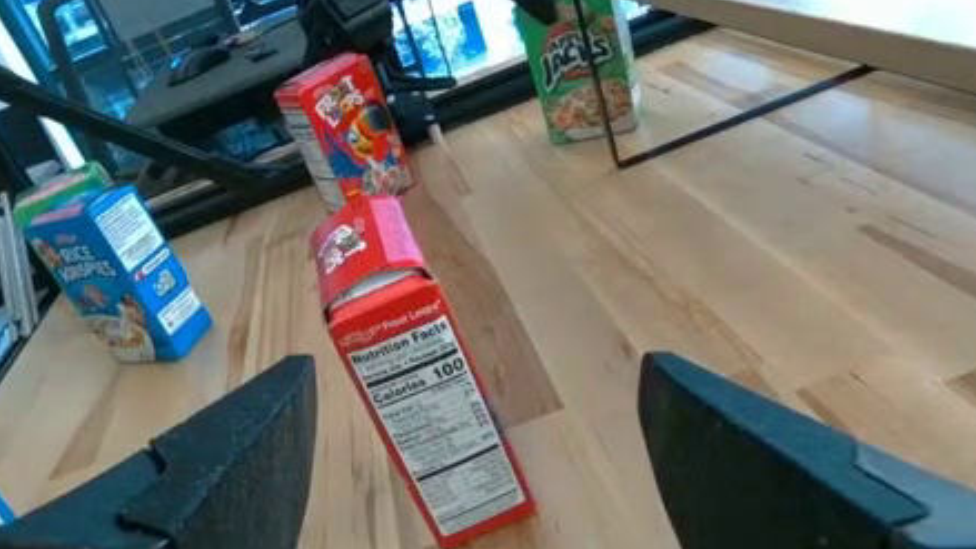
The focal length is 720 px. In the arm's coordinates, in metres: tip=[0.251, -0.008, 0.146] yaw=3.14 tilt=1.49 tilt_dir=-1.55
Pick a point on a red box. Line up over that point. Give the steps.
Red box: at (392, 323)
Where the gripper would land: below the picture
Gap right in the picture: about -0.036 m
Gap up in the picture: about 0.113 m
Picture right, in the arm's axes = (cos(yaw), sin(yaw)) = (cos(3.14), sin(3.14)) = (-1.000, 0.002)
Picture up, in the arm's axes = (-sin(yaw), cos(yaw)) = (-0.002, -1.000)
Move = gap right * picture right + gap up * picture up = -0.036 * (-1.000, 0.002) + 0.113 * (-0.002, -1.000) = (0.036, -0.113) m
Goal = tip + move = (0.251, -0.008) + (0.036, -0.113) = (0.287, -0.121) m
Length of the move = sqrt(0.036^2 + (-0.113)^2) = 0.119 m
Lined up before the move (within 0.02 m)? 0.119 >= 0.02, so no
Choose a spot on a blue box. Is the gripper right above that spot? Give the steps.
Blue box: at (96, 238)
Where the gripper would land: below the picture
Gap right in the picture: about -0.249 m
Gap up in the picture: about 0.338 m
Picture right, in the arm's axes = (cos(yaw), sin(yaw)) = (cos(3.14), sin(3.14)) = (-1.000, 0.002)
Picture up, in the arm's axes = (-sin(yaw), cos(yaw)) = (-0.002, -1.000)
Move = gap right * picture right + gap up * picture up = -0.249 * (-1.000, 0.002) + 0.338 * (-0.002, -1.000) = (0.248, -0.338) m
Goal = tip + move = (0.251, -0.008) + (0.248, -0.338) = (0.499, -0.346) m
Length of the move = sqrt(0.248^2 + (-0.338)^2) = 0.419 m
Lined up (within 0.02 m)? 0.419 >= 0.02, so no
